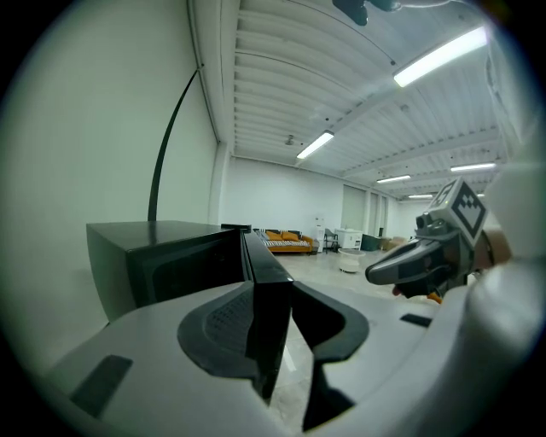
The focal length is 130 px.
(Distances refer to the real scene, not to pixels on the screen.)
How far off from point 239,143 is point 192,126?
2.259m

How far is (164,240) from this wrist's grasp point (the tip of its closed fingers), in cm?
20.3

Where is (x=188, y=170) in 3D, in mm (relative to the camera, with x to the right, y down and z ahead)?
(-1000, -583, 1347)

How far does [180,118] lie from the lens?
2.849ft

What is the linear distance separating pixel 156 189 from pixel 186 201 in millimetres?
615

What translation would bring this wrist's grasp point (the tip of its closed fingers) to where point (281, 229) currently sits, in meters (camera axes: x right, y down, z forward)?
(0.305, 0.286, 4.018)

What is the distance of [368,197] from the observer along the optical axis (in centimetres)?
505.4

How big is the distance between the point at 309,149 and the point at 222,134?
1.824m

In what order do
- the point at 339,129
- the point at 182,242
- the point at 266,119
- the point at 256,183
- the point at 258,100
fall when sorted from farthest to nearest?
the point at 256,183 → the point at 266,119 → the point at 339,129 → the point at 258,100 → the point at 182,242

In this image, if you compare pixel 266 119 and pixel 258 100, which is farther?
pixel 266 119

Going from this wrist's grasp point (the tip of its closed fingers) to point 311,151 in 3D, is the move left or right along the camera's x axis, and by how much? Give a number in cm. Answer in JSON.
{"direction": "right", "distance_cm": 85.3}

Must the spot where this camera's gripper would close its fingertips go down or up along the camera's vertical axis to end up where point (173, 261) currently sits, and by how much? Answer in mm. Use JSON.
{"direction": "down", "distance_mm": 22}

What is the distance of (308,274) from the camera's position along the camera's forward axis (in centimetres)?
248.0

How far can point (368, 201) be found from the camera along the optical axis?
504.7 cm

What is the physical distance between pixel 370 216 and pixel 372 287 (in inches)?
181.56

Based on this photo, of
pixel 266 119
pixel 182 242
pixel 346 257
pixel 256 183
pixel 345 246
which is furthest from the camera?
pixel 345 246

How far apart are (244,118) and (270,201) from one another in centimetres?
240.3

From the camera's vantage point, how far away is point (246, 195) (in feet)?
12.481

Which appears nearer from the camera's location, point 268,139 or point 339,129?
point 339,129

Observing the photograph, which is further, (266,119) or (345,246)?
(345,246)

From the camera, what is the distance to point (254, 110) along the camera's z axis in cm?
192.3

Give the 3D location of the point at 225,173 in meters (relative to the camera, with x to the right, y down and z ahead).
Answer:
(-1.129, -1.093, 2.945)

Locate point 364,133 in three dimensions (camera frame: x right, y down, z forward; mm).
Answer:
(1899, -1751, 2036)

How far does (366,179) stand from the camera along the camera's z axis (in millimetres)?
4625

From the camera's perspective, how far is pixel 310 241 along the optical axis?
3784mm

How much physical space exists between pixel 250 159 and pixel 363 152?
3.220 m

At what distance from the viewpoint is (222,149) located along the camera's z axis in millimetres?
2543
